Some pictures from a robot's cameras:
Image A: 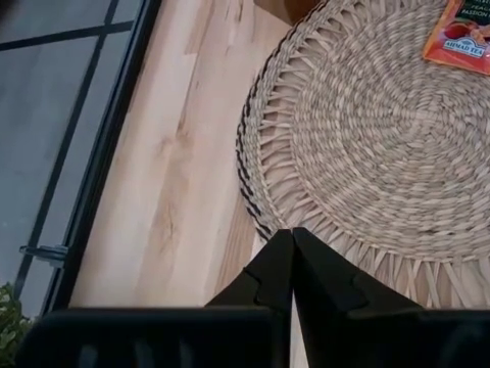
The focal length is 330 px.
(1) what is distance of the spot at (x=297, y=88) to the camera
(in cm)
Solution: Looks like 35.3 centimetres.
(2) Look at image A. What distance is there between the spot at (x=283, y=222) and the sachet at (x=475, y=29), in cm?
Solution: Somewhere around 24.7 centimetres.
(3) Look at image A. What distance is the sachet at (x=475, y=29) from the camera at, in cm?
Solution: I'd estimate 28.6 centimetres.
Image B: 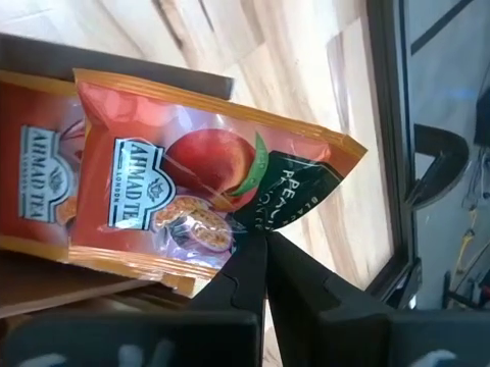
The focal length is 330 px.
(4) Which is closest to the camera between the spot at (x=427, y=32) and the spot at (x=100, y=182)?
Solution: The spot at (x=100, y=182) is nearer.
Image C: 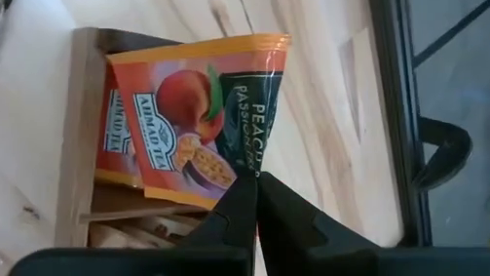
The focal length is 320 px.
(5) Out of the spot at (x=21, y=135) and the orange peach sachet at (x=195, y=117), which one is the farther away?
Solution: The spot at (x=21, y=135) is further.
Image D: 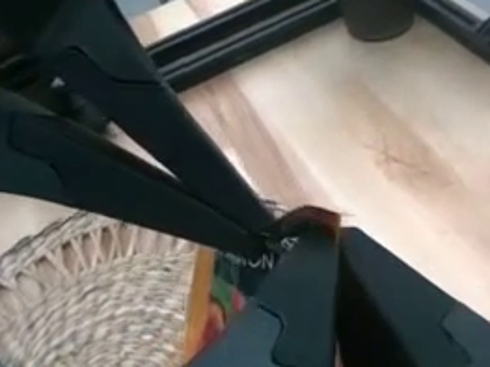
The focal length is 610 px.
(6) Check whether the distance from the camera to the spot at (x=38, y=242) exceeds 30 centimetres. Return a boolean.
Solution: true
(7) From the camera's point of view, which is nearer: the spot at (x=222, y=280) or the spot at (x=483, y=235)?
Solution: I'd say the spot at (x=222, y=280).
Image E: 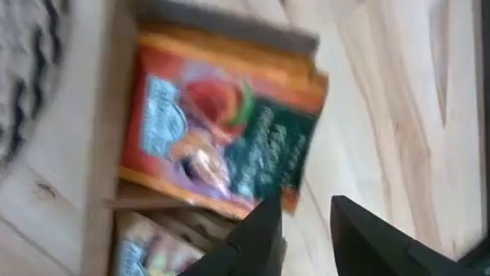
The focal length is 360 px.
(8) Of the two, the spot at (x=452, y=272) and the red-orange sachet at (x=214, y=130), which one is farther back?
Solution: The red-orange sachet at (x=214, y=130) is the farther one.
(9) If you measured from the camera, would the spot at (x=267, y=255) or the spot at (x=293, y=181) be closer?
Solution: I'd say the spot at (x=267, y=255).
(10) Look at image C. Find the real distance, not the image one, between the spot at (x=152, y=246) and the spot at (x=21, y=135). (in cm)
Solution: Straight line: 8.7 centimetres.
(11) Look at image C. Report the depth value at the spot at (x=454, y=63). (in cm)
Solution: Close to 214.8 centimetres.
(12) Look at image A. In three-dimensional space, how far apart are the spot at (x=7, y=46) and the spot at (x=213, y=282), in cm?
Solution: My estimate is 297.9 centimetres.
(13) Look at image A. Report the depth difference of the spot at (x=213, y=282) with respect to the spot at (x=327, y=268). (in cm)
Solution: 25.7 centimetres farther.
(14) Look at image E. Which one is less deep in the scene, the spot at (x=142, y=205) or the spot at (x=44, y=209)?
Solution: The spot at (x=142, y=205) is in front.
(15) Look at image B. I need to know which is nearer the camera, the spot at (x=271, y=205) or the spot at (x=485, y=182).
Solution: The spot at (x=271, y=205) is in front.
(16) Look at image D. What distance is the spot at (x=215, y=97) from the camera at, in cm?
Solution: Close to 57.3 centimetres.
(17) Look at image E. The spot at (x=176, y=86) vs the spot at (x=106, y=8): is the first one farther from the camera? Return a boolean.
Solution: false
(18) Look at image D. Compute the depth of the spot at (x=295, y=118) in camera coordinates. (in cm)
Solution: Looks like 52.4 centimetres.
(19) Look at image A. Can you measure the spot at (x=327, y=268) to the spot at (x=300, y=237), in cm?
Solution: Looks like 2.2 centimetres.
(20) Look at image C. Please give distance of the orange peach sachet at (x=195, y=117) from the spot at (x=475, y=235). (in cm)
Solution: Just about 392.1 centimetres.
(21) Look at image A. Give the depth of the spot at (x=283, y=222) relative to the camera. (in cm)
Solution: Around 31.5 centimetres.
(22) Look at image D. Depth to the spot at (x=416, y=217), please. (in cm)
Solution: The camera is 41.9 centimetres from the spot at (x=416, y=217).
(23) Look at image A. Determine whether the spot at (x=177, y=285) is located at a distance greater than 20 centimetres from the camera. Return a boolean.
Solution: true
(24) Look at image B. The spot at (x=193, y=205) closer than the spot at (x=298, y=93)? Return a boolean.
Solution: true
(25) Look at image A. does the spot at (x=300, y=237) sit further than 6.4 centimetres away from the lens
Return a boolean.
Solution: true
